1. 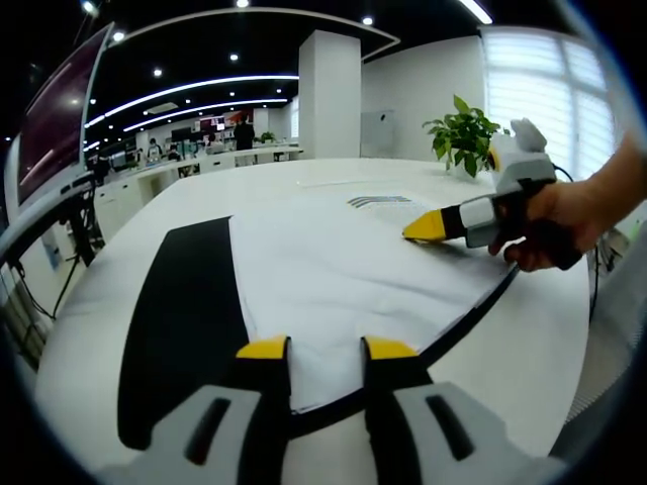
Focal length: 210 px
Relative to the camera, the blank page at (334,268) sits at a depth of 0.6 feet.
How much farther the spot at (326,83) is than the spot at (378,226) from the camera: 6.6 feet.
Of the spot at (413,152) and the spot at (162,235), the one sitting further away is the spot at (413,152).
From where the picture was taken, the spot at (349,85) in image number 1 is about 7.8 feet away.
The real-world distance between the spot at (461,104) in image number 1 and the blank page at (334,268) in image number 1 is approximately 3.3 feet.
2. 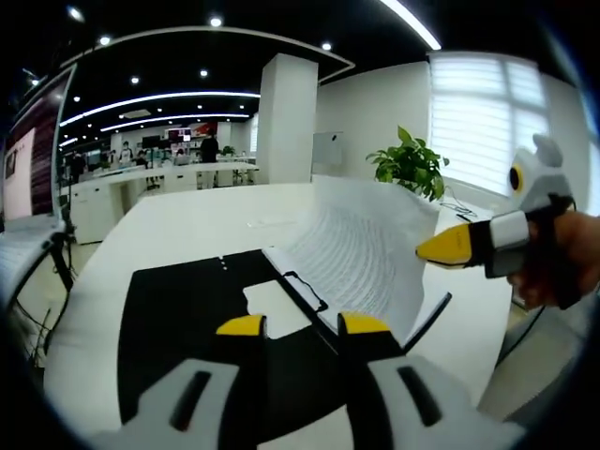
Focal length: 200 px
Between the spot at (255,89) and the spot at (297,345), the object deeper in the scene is the spot at (255,89).
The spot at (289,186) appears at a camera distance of 3.6 feet.
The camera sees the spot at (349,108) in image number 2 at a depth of 10.0 feet.
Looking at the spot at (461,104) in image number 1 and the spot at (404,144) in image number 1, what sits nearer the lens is the spot at (461,104) in image number 1.
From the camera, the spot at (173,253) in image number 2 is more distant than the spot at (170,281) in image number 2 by 0.3 feet.
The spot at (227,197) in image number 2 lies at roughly 2.6 feet from the camera.
